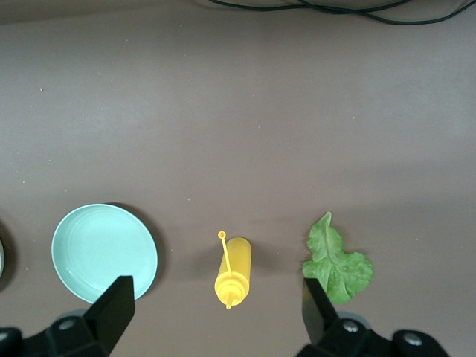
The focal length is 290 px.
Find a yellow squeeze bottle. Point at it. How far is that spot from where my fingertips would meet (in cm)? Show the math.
Where the fingertips would meet: pixel (220, 284), depth ≈ 16.4 cm
Yellow squeeze bottle: pixel (232, 282), depth ≈ 38.3 cm
Ahead = object depth − fingertip depth = 38.3 − 16.4 = 21.9 cm
Right of the fingertips ≈ 0.1 cm
Down from the fingertips ≈ 7.8 cm
Total distance = √(ahead² + right² + down²) = √(21.9² + 0.1² + 7.8²) = 23.2 cm
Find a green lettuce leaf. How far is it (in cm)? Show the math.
Pixel: (344, 274)
Edges: (309, 234), (357, 292)
Span in the image = √((357 − 309)² + (292 − 234)²) = 75 px
Actual span ≈ 14.0 cm
Depth = focal length × actual span / span in the image = 290 × 14.0 / 75 = 54.1 cm
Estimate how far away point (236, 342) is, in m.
0.561
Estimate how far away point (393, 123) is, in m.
0.477
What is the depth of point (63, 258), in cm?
53.7
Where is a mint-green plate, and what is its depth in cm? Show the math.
Pixel: (101, 243)
Edges: (52, 256), (155, 247)
Span in the image = √((155 − 52)² + (256 − 247)²) = 103 px
Actual span ≈ 19.8 cm
Depth = focal length × actual span / span in the image = 290 × 19.8 / 103 = 55.7 cm
